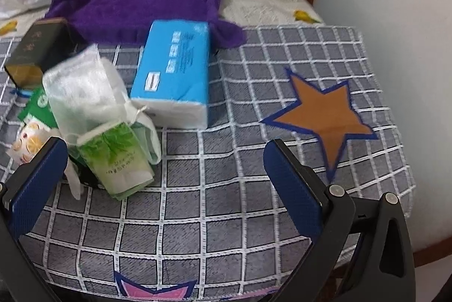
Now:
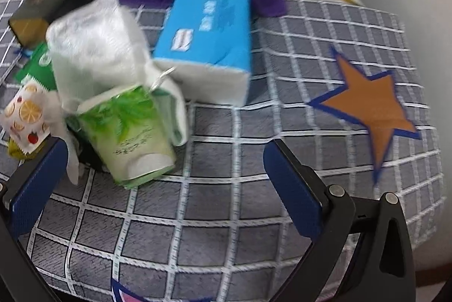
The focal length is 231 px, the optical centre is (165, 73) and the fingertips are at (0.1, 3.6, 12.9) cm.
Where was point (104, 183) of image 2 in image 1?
[100, 197]
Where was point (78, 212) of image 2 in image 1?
[82, 222]
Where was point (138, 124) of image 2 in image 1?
[123, 150]
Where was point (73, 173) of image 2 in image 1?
[75, 190]
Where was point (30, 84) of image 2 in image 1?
[32, 122]
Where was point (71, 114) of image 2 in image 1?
[71, 146]
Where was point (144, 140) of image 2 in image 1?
[128, 162]
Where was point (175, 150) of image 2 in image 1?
[152, 167]
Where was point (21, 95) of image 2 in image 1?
[26, 132]
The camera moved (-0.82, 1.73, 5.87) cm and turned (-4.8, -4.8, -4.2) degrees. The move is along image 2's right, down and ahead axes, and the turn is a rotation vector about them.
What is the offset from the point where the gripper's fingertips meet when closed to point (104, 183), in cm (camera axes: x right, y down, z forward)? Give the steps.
Same point in image 1: (100, 197)
Lens distortion: too large to triangulate
Depth by eye ≈ 18.4 cm
Right of the camera ≈ -5.5 cm
Down from the camera ≈ 9.8 cm
From the fingertips = (right, down, depth) - fingertips = (-5.5, 9.8, 18.4) - (0.1, 3.6, 12.9) = (-5.6, 6.2, 5.5) cm
Would the fingertips close on that exact spot? no
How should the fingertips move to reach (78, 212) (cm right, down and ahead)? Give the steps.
Same point in image 1: (82, 222)
Lens distortion: too large to triangulate
Depth by eye ≈ 16.5 cm
Right of the camera ≈ -7.6 cm
Down from the camera ≈ 12.1 cm
From the fingertips = (right, down, depth) - fingertips = (-7.6, 12.1, 16.5) - (0.1, 3.6, 12.9) = (-7.7, 8.5, 3.6) cm
Would the fingertips close on that exact spot? no
